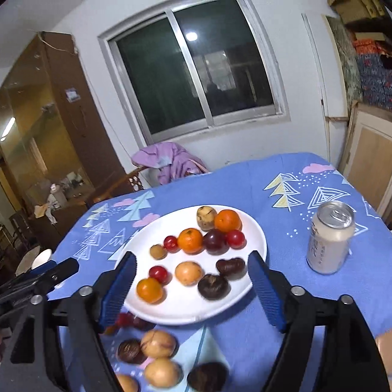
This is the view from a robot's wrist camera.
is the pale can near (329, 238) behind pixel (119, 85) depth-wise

No.

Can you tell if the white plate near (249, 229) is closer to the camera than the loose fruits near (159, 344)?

No.

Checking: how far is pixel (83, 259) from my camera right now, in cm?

That's 41.2 cm.

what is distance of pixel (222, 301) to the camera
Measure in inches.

Close to 8.4 in.

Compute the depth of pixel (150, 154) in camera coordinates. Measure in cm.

Maybe 115.2 cm.

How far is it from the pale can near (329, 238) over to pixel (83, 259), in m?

Roughly 0.531 m.

